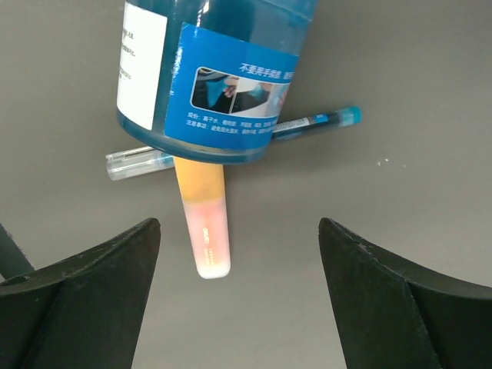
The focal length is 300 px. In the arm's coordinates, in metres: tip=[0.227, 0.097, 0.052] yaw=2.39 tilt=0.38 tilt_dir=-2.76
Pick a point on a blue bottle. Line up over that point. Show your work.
Blue bottle: pixel (215, 70)
Where the gripper would land: (227, 184)
Gap right in the picture ~ -0.010 m
Gap up in the picture ~ 0.077 m
Picture right, in the arm's axes = (cos(yaw), sin(yaw)) = (cos(2.39), sin(2.39)) = (-0.731, 0.683)
Picture up, in the arm's axes = (-sin(yaw), cos(yaw)) = (-0.683, -0.731)
Move = gap right * picture right + gap up * picture up = -0.010 * (-0.731, 0.683) + 0.077 * (-0.683, -0.731) = (-0.045, -0.063) m
Target = tip + move = (0.227, 0.097) + (-0.045, -0.063) = (0.182, 0.034) m
Length of the move = sqrt((-0.045)**2 + (-0.063)**2) = 0.077 m
Lined up before the move (within 0.02 m)? 0.077 >= 0.02, so no
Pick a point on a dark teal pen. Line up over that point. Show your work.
Dark teal pen: pixel (315, 122)
Where the gripper would land: (227, 184)
Gap right in the picture ~ 0.049 m
Gap up in the picture ~ 0.040 m
Picture right, in the arm's axes = (cos(yaw), sin(yaw)) = (cos(2.39), sin(2.39)) = (-0.731, 0.683)
Picture up, in the arm's axes = (-sin(yaw), cos(yaw)) = (-0.683, -0.731)
Move = gap right * picture right + gap up * picture up = 0.049 * (-0.731, 0.683) + 0.040 * (-0.683, -0.731) = (-0.063, 0.004) m
Target = tip + move = (0.227, 0.097) + (-0.063, 0.004) = (0.164, 0.101) m
Length of the move = sqrt((-0.063)**2 + 0.004**2) = 0.063 m
Lined up before the move (within 0.02 m)? 0.063 >= 0.02, so no
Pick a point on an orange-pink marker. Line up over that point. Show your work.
Orange-pink marker: pixel (204, 223)
Where the gripper would land: (227, 184)
Gap right in the picture ~ -0.015 m
Gap up in the picture ~ -0.013 m
Picture right, in the arm's axes = (cos(yaw), sin(yaw)) = (cos(2.39), sin(2.39)) = (-0.731, 0.683)
Picture up, in the arm's axes = (-sin(yaw), cos(yaw)) = (-0.683, -0.731)
Move = gap right * picture right + gap up * picture up = -0.015 * (-0.731, 0.683) + (-0.013) * (-0.683, -0.731) = (0.020, -0.001) m
Target = tip + move = (0.227, 0.097) + (0.020, -0.001) = (0.247, 0.096) m
Length of the move = sqrt(0.020**2 + (-0.001)**2) = 0.02002 m
Lined up before the move (within 0.02 m)? 0.02002 >= 0.02, so no
